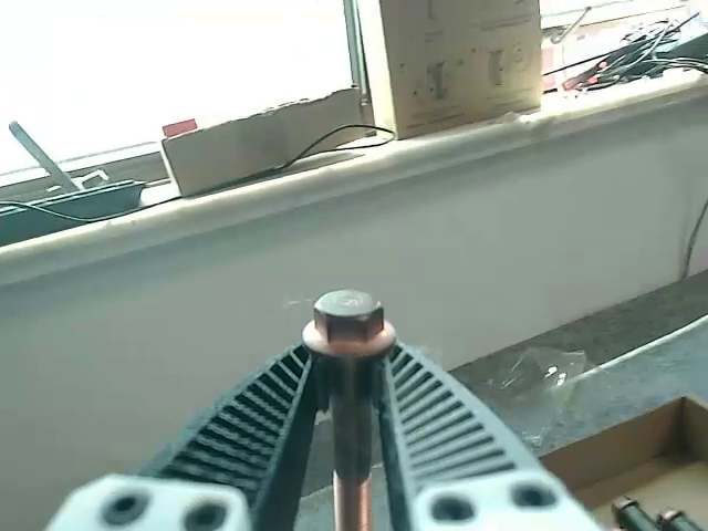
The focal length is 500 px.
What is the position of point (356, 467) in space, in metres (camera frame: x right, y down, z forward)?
(0.001, 0.049, 0.119)

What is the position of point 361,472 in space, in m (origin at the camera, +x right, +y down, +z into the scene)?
(0.002, 0.050, 0.121)

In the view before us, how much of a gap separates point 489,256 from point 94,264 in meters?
0.403

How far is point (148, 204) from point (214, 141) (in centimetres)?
8.3

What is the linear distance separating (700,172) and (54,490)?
0.830m

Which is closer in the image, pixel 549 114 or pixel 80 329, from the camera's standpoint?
pixel 80 329

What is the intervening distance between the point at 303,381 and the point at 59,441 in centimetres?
44.8

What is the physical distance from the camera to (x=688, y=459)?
1.296 ft

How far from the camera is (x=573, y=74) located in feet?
2.255

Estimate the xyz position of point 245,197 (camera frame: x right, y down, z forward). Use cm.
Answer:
(-9.9, -6.1, 45.3)

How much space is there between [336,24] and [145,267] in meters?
0.508

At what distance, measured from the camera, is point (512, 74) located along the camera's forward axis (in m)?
0.545

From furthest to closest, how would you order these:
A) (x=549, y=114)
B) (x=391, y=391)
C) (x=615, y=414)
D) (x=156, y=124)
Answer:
(x=156, y=124) → (x=549, y=114) → (x=615, y=414) → (x=391, y=391)

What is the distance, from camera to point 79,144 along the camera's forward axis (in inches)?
25.90

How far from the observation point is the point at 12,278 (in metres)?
0.395

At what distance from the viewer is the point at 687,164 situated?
65.0 cm

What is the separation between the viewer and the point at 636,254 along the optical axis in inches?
25.79

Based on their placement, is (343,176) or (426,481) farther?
(343,176)

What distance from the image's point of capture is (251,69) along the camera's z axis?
72.2 centimetres

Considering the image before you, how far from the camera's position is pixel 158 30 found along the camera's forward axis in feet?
2.173

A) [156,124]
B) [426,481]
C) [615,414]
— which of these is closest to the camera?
[426,481]

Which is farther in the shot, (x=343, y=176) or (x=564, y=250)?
(x=564, y=250)

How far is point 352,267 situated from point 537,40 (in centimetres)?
31.7
